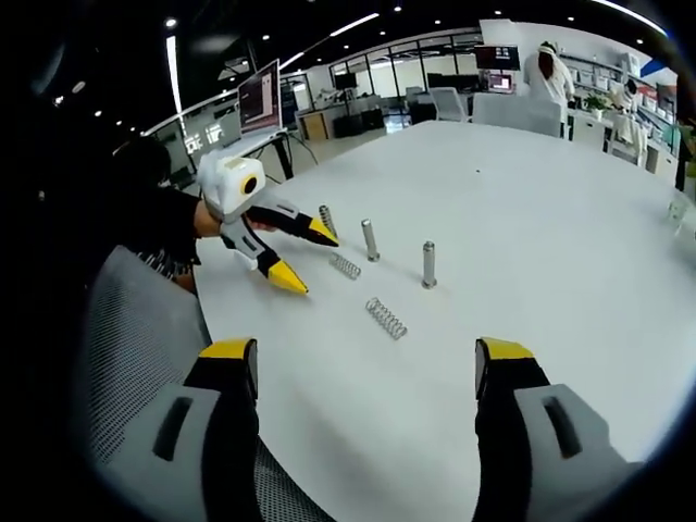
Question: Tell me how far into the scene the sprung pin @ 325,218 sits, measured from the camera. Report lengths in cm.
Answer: around 34 cm

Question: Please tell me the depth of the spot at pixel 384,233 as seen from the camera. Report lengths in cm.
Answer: around 37 cm

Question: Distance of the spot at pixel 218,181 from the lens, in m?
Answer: around 0.22 m

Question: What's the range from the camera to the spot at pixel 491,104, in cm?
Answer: around 86 cm

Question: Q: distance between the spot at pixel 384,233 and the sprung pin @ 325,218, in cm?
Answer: around 10 cm

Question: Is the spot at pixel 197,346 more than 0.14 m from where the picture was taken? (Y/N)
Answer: Y

